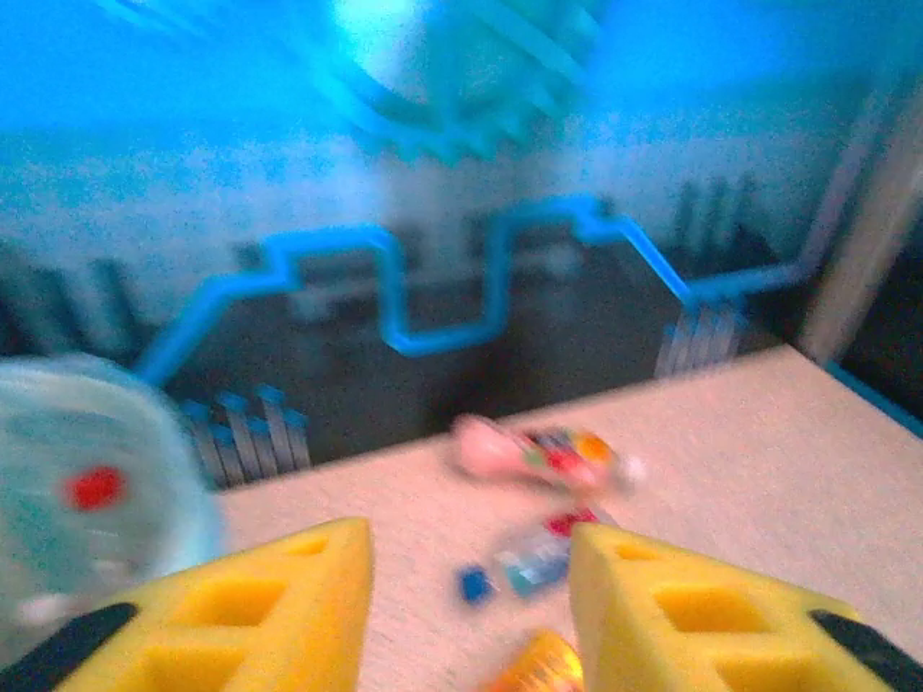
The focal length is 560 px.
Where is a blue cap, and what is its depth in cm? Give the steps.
Pixel: (476, 590)
Edge pixels: (465, 568), (481, 600)
Size in pixels = sqrt((481 - 465)**2 + (600 - 568)**2) = 36 px
True size ~ 3.1 cm
Distance = focal length * true size / size in pixels = 560 * 3.1 / 36 = 48.2 cm
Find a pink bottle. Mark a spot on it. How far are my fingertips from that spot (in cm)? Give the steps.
Where the fingertips would meet: pixel (469, 551), depth ~ 9.3 cm
Pink bottle: pixel (574, 460), depth ~ 60.3 cm
Ahead = object depth - fingertip depth = 60.3 - 9.3 = 51.0 cm
Right of the fingertips ~ 12.0 cm
Down from the fingertips ~ 9.0 cm
Total distance = sqrt(ahead**2 + right**2 + down**2) = sqrt(51.0**2 + 12.0**2 + 9.0**2) = 53.2 cm
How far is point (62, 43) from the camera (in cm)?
37.1
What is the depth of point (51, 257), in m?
0.438
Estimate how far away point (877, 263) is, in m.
0.761
